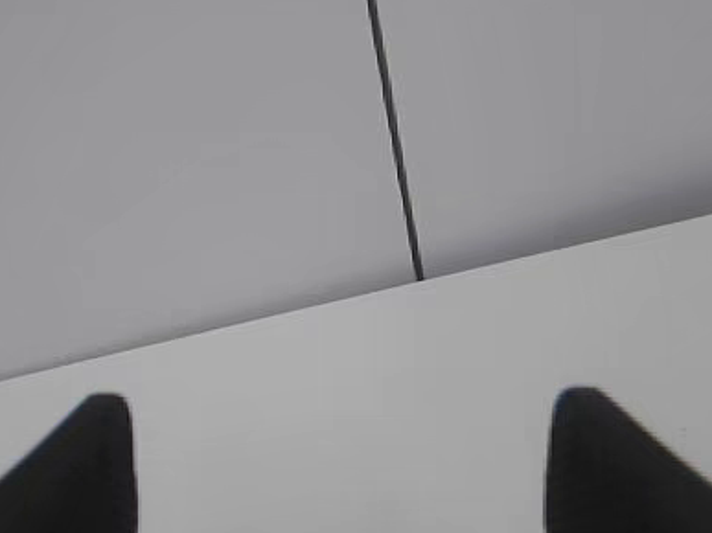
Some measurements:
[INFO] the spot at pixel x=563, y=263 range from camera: 23.7 in.
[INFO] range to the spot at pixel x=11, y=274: 22.8 in.
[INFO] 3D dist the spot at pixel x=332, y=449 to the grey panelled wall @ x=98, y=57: 10.1 in.
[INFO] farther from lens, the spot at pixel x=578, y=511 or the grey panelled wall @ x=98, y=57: The grey panelled wall @ x=98, y=57.
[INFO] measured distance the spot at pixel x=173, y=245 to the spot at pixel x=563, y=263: 10.1 in.
